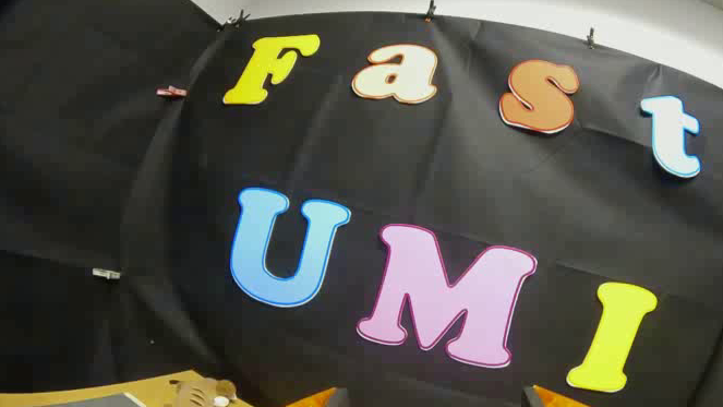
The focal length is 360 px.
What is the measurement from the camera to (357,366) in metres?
0.786

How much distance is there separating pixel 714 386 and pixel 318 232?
3.763ft

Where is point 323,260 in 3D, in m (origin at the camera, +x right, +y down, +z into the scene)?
(-0.098, 0.158, 0.877)

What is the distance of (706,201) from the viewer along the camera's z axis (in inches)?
23.07

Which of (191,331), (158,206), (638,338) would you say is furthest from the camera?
(158,206)

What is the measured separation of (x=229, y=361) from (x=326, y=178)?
67.7cm

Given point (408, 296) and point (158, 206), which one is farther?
point (158, 206)

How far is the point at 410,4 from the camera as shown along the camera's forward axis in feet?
3.531

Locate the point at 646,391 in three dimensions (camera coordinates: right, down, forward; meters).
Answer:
(0.660, 0.509, 0.536)

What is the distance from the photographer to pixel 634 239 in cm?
64.2

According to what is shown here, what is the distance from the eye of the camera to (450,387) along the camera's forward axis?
70.0cm

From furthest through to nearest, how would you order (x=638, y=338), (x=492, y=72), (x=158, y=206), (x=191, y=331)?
(x=158, y=206)
(x=191, y=331)
(x=492, y=72)
(x=638, y=338)

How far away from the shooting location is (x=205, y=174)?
1.095m

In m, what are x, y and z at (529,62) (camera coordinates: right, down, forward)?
(0.426, -0.460, 0.834)

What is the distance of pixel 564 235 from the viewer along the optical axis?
2.306 ft

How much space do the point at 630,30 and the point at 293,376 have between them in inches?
61.87

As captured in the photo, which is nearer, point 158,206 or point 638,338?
point 638,338

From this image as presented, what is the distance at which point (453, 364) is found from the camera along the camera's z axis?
0.713 metres

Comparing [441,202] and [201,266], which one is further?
[201,266]

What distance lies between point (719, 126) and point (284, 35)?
1.458 meters

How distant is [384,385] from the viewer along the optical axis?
0.752 meters

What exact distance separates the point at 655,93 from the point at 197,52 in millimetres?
1668

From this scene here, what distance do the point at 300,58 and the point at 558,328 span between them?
1173mm
